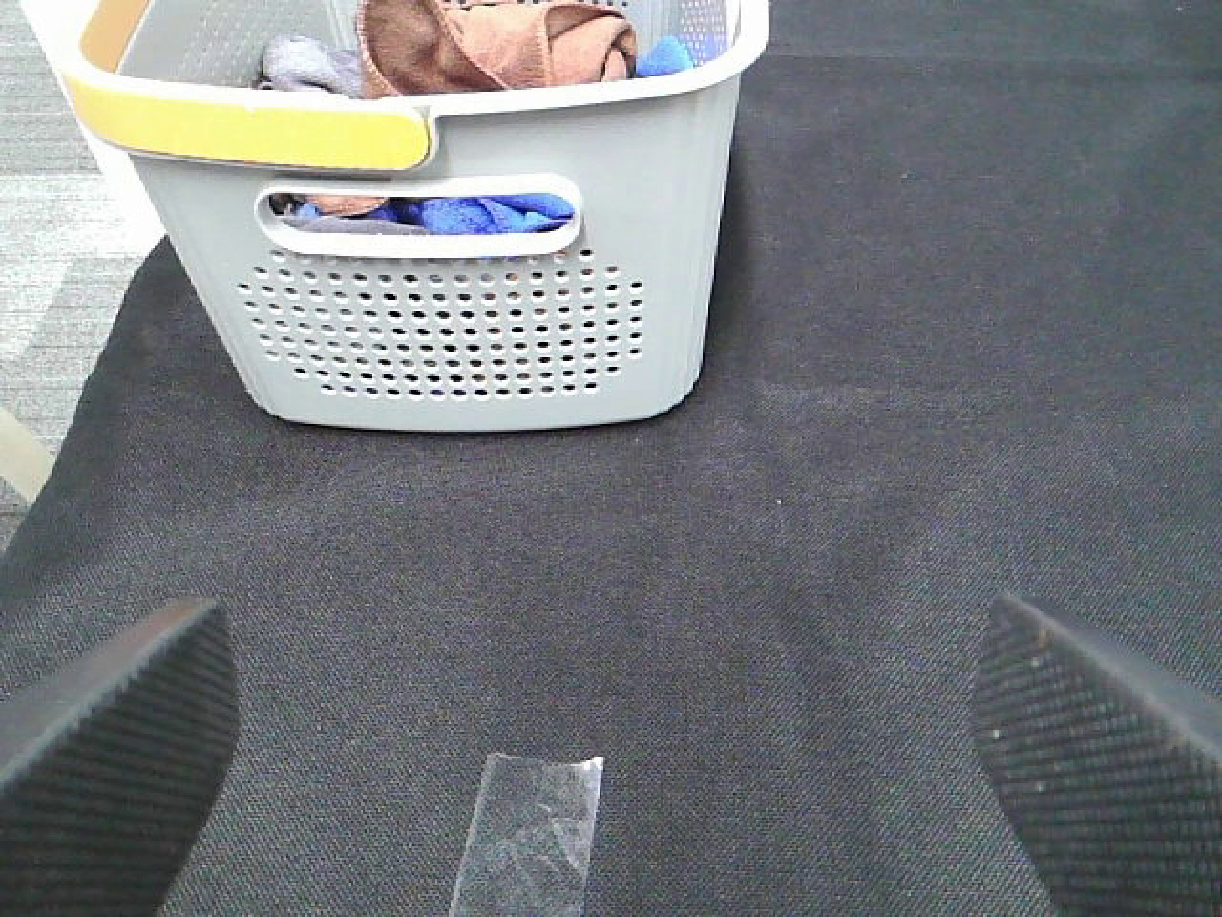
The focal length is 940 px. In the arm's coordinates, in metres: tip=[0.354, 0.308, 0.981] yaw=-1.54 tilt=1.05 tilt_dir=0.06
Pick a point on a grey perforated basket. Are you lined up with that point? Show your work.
Grey perforated basket: at (461, 325)
Going straight down, the gripper lands: below the picture
Gap right in the picture: about -0.069 m
Gap up in the picture: about 0.237 m
Picture right, in the arm's axes = (cos(yaw), sin(yaw)) = (cos(-1.54), sin(-1.54)) = (0.031, -1.000)
Picture up, in the arm's axes = (-sin(yaw), cos(yaw)) = (1.000, 0.031)
Move = gap right * picture right + gap up * picture up = -0.069 * (0.031, -1.000) + 0.237 * (1.000, 0.031) = (0.235, 0.076) m
New position = tip + move = (0.354, 0.308) + (0.235, 0.076) = (0.589, 0.384) m
Distance to move = sqrt(0.235^2 + 0.076^2) = 0.247 m
Lined up (within 0.02 m)? 0.247 >= 0.02, so no
